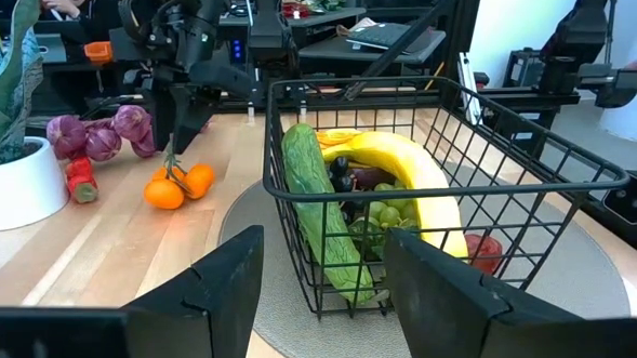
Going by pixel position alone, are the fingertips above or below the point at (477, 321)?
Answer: Above
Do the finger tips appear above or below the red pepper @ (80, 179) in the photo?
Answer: Below
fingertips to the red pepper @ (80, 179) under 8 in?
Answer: No
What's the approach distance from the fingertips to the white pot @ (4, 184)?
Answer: 9.6 in
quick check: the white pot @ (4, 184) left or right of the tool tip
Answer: Left
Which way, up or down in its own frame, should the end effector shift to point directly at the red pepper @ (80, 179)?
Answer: Down
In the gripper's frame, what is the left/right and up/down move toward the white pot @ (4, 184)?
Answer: Left 12.4 in, down 2.8 in
